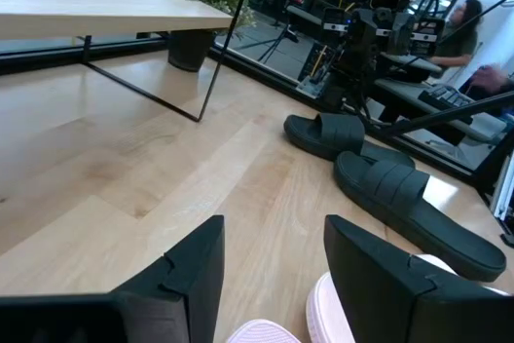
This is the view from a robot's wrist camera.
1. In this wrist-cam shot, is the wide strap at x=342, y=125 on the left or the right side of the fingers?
right
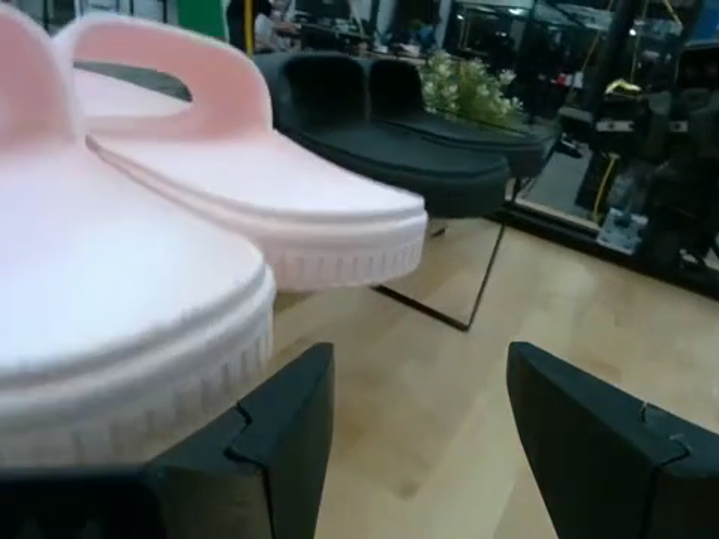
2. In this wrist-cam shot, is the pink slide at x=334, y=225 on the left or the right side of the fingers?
left
